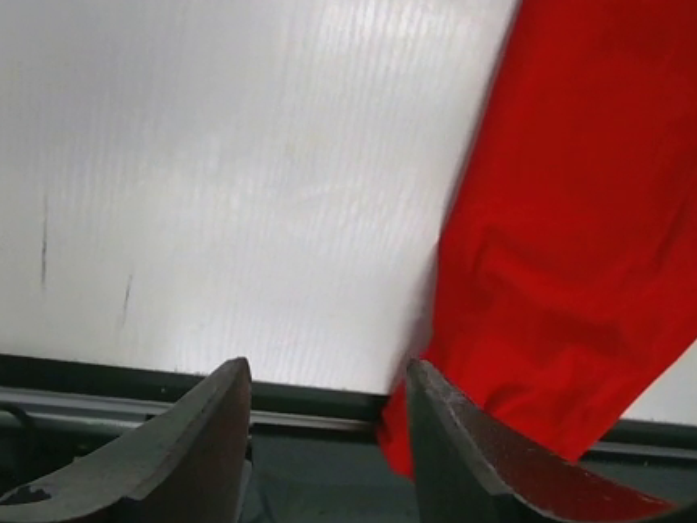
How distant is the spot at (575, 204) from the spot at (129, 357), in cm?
Approximately 24.5cm
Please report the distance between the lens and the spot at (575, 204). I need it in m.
Approximately 0.328m
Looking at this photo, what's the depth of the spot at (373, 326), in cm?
Approximately 36.2cm
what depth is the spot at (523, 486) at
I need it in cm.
Approximately 7.6cm
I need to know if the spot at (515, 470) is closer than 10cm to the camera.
Yes
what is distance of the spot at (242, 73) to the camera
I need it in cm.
Approximately 27.9cm
